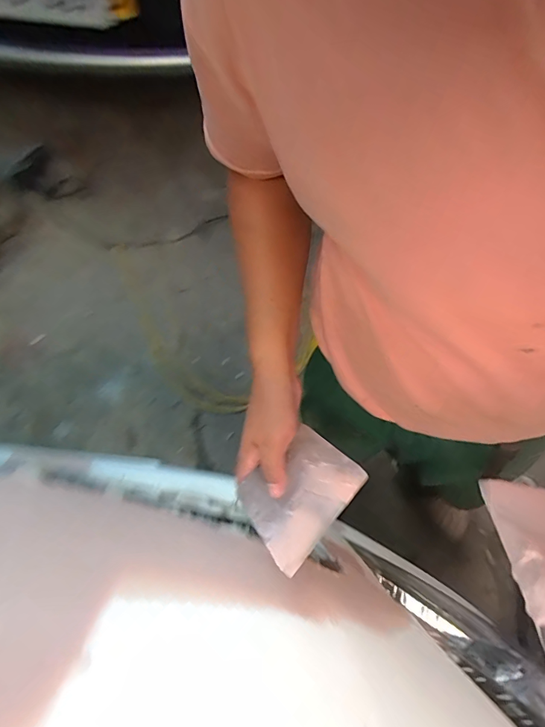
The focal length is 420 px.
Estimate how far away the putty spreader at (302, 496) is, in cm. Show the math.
Edges: (355, 462), (276, 566)
Physical size ≈ 14.0 cm
Size in pixels = √((355 - 276)² + (566 - 462)²) = 131 px
Depth = focal length × physical size / size in pixels = 420 × 14.0 / 131 = 44.9 cm
